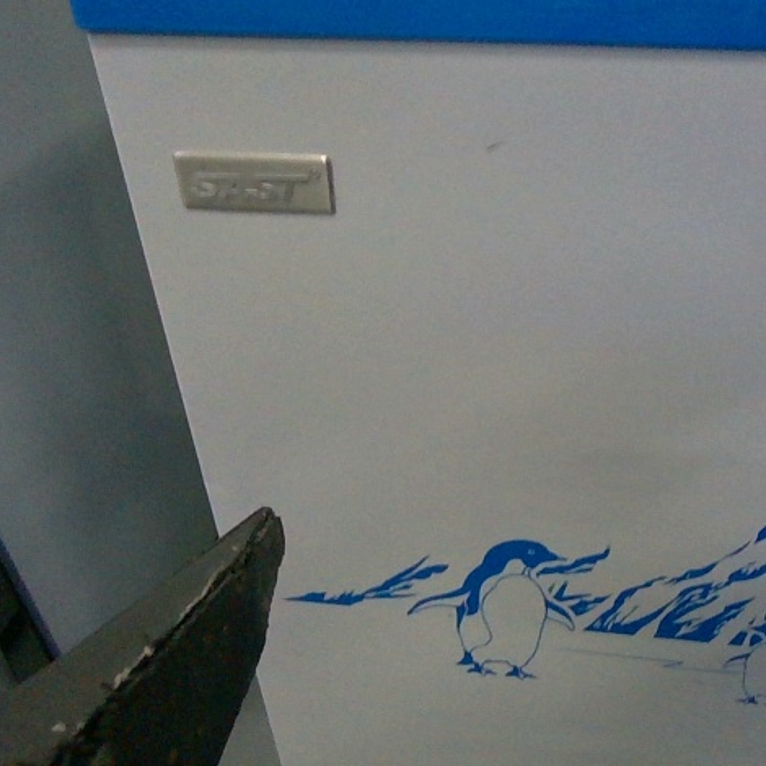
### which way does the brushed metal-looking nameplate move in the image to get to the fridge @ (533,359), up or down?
down

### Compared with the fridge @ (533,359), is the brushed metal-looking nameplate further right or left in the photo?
left

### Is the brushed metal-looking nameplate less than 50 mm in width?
yes

